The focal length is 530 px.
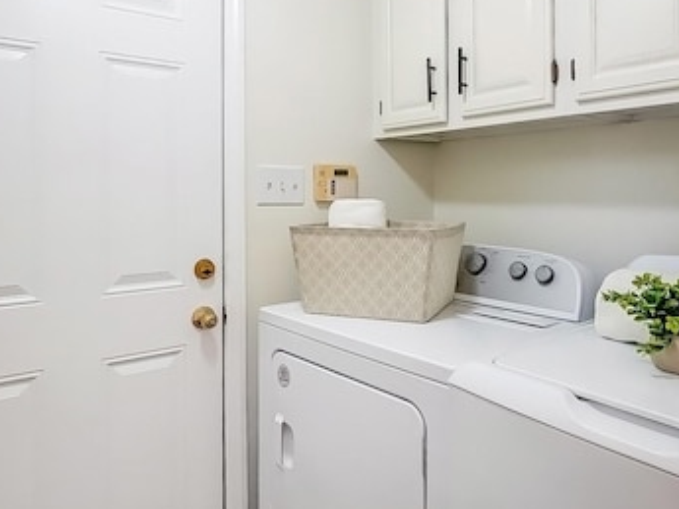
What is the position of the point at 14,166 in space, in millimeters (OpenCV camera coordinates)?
(-808, -230, 1382)

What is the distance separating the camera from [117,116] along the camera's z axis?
1495 mm

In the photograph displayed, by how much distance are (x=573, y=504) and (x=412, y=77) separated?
4.46 ft

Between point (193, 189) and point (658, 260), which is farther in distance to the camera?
point (193, 189)

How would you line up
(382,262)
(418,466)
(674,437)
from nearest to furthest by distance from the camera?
1. (674,437)
2. (418,466)
3. (382,262)

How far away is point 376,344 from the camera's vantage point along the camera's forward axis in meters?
1.25

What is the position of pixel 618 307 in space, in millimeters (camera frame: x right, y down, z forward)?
(616, 114, 1129)

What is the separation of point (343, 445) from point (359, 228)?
557 mm

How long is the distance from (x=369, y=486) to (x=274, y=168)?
100 centimetres

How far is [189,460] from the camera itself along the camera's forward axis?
1710 mm

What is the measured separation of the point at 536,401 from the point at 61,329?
122 cm

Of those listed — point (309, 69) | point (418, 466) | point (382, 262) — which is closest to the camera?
point (418, 466)

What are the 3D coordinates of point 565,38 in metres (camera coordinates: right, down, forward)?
(0.59, -0.56, 1.28)

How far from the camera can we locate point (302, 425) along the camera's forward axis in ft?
4.87

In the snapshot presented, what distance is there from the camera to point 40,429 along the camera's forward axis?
58.7 inches

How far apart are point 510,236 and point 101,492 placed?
58.0 inches

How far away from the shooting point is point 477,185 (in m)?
1.97

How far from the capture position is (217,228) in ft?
5.53

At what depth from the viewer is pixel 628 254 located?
1524 millimetres

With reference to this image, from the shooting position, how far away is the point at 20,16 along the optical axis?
1341 mm

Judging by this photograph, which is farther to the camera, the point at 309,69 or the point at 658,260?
the point at 309,69

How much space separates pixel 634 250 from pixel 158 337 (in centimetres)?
143

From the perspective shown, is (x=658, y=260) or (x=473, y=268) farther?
(x=473, y=268)
